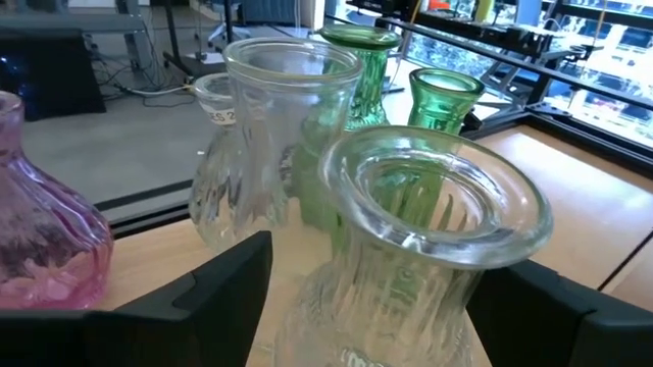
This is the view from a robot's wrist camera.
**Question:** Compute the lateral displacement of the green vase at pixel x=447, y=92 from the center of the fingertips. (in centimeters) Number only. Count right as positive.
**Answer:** +4.3

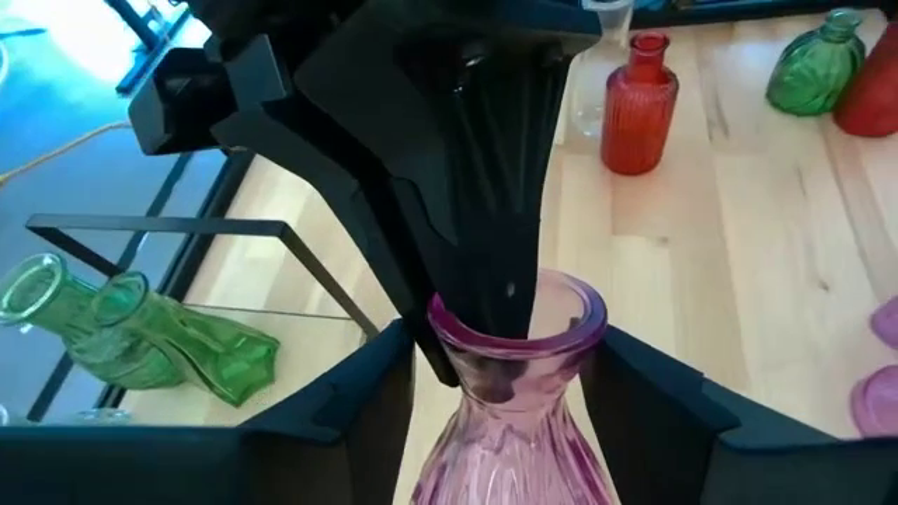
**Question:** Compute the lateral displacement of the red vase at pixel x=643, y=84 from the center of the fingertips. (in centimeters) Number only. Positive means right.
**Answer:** +14.3

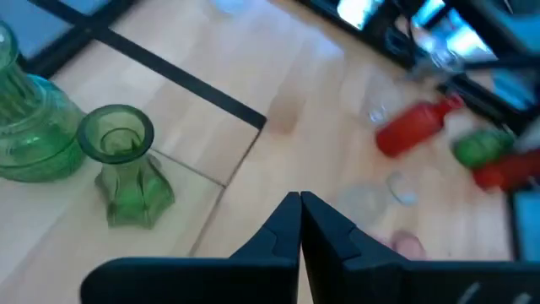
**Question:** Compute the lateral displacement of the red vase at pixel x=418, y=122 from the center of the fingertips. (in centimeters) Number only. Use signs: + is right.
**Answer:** +19.7

